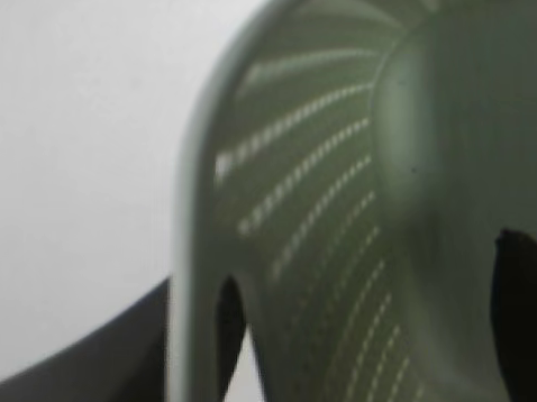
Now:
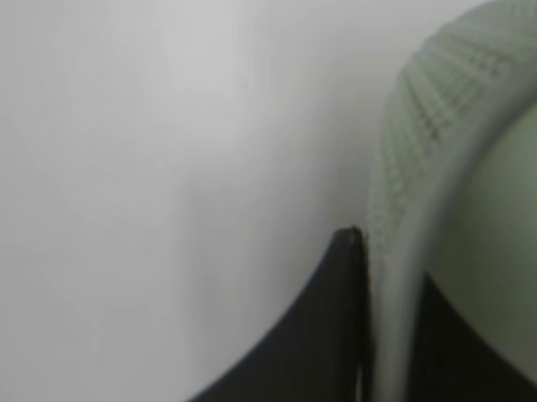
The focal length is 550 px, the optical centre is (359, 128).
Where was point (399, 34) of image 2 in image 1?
out of view
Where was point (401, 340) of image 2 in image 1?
on the gripper
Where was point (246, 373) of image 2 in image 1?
on the gripper
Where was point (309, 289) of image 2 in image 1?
on the gripper
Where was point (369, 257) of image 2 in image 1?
on the gripper
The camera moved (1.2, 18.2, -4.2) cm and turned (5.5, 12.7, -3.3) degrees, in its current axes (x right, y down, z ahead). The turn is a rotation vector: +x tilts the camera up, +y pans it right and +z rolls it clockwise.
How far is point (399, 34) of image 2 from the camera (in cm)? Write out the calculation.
Match in image 1: out of view, so can't triangulate
Depth: about 21.0 cm
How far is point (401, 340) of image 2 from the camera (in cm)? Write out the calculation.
Match in image 1: it moves with the camera, so can't triangulate
Depth: about 7.8 cm
